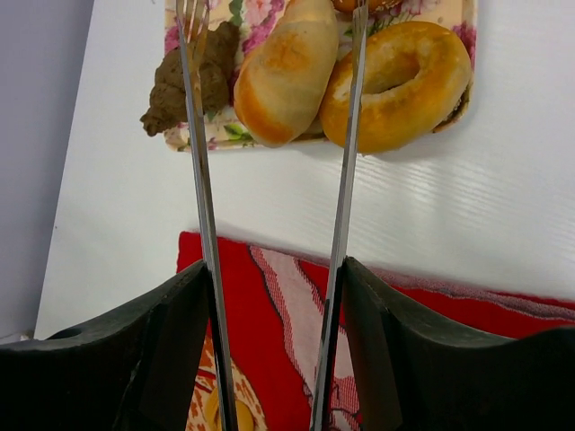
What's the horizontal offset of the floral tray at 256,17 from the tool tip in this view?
Approximately 2.3 centimeters to the left.
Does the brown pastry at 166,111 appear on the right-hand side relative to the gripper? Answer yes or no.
no
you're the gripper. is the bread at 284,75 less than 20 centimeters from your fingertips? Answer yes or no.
yes
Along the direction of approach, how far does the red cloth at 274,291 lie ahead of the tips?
Looks like 6.9 centimeters.
